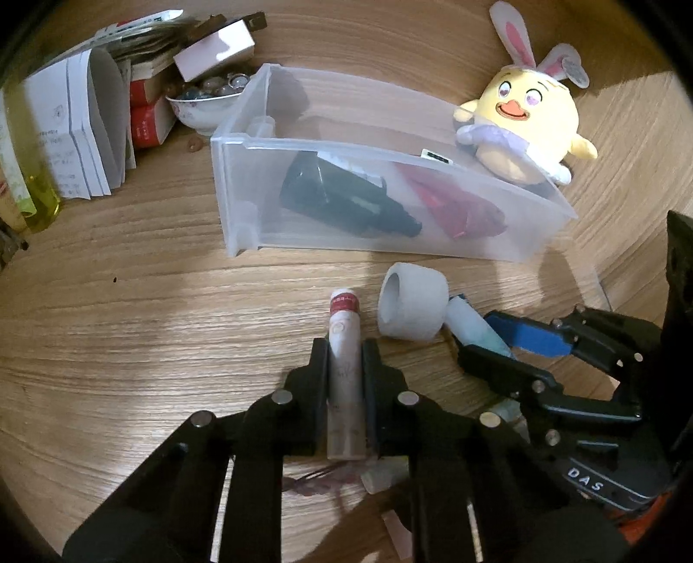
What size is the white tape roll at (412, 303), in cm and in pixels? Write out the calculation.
Real size ~ 3.6 cm
Edge pixels: (406, 339), (419, 266)
Size in pixels = sqrt((419 - 406)**2 + (339 - 266)**2) = 74 px
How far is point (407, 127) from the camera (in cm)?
24.4
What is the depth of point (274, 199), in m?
0.123
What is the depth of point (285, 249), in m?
0.162
